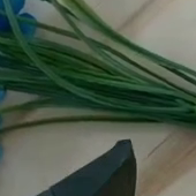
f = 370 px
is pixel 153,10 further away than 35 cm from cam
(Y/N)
N

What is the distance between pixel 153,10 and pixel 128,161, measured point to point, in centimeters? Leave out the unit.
10.4

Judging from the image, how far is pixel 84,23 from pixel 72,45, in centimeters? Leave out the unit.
1.2

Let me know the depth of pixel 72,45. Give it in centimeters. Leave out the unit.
19.0

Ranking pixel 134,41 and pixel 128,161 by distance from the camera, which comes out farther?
pixel 134,41

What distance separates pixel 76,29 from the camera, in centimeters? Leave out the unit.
17.6

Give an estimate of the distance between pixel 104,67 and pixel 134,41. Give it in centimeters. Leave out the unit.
1.9

